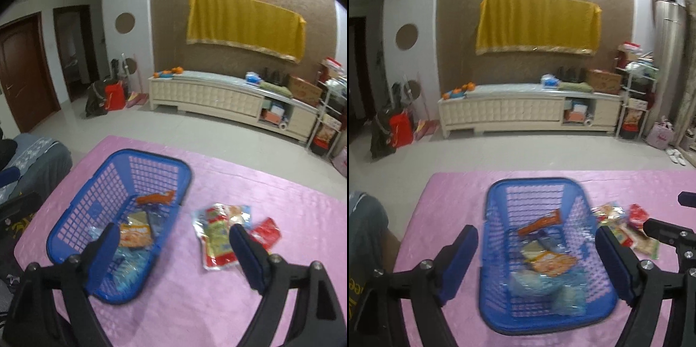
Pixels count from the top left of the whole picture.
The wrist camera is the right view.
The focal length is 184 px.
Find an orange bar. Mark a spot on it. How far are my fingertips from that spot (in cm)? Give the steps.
Where the fingertips would meet: pixel (535, 225), depth ≈ 13.1 cm
Orange bar: pixel (539, 222), depth ≈ 36.2 cm
Ahead = object depth - fingertip depth = 36.2 - 13.1 = 23.1 cm
Right of the fingertips ≈ 0.8 cm
Down from the fingertips ≈ 5.4 cm
Distance = √(ahead² + right² + down²) = √(23.1² + 0.8² + 5.4²) = 23.7 cm
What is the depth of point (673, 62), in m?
1.15
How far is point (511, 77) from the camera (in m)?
1.60
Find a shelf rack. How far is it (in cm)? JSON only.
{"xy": [623, 114], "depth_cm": 156.0}
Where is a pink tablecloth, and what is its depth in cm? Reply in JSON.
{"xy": [448, 195], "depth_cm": 45.6}
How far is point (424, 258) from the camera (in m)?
0.31
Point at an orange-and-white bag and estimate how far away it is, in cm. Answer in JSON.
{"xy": [553, 262], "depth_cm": 27.0}
